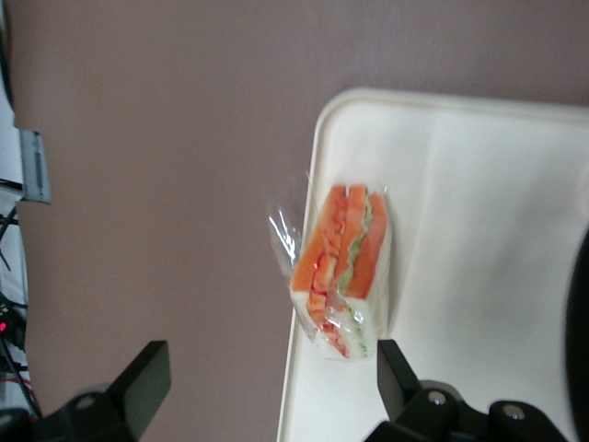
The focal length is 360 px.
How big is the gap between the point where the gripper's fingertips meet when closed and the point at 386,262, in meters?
0.127

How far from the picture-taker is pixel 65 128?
1.171 feet

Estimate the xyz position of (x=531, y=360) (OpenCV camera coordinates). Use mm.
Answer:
(176, 105, 265)

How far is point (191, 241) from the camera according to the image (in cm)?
34.1

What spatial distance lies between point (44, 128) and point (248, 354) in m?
0.314

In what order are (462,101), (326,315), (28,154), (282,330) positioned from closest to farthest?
(326,315) → (462,101) → (282,330) → (28,154)

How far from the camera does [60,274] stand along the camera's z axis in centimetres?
40.8

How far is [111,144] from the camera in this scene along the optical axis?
0.344 metres

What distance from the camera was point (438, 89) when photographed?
9.78 inches

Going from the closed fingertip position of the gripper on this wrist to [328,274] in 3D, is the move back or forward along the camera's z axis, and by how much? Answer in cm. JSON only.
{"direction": "forward", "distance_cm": 5.8}

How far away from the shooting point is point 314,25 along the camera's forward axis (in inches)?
10.40

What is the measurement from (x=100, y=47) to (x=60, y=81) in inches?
2.41

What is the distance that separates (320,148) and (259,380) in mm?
236

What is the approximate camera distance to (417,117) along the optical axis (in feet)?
0.833

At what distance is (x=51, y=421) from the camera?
0.299 ft

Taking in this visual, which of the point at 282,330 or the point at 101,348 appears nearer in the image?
the point at 282,330

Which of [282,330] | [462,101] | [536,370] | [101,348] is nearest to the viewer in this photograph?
[462,101]

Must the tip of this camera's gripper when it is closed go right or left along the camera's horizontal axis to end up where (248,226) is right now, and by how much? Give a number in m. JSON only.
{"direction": "left", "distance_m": 0.036}

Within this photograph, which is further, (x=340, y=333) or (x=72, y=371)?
(x=72, y=371)

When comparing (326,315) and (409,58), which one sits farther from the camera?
(409,58)

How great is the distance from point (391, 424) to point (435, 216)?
209 millimetres

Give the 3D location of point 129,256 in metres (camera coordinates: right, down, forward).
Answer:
(-0.177, 0.037, 0.369)

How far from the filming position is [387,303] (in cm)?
28.4

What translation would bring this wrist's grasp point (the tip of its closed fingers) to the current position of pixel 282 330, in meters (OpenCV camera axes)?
(-0.006, 0.049, 0.178)

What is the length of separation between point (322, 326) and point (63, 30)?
1.180 feet

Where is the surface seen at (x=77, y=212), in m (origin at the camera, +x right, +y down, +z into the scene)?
(-0.237, -0.010, 0.378)
